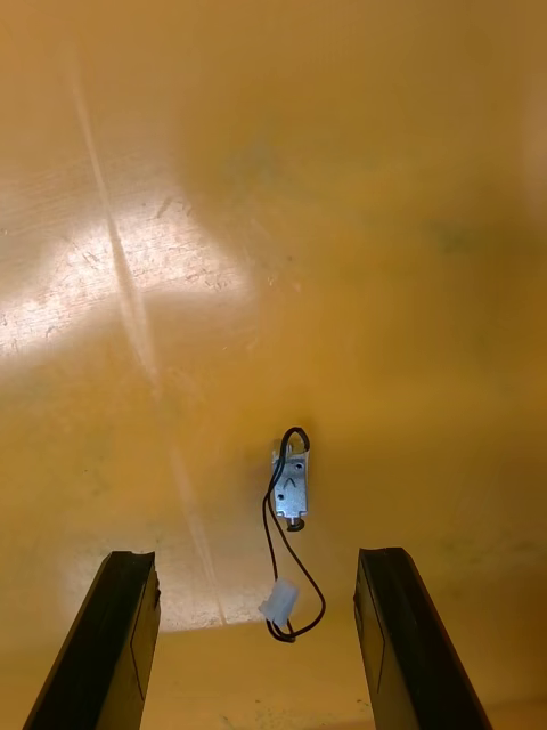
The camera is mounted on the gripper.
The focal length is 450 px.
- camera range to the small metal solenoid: 13.7 centimeters.
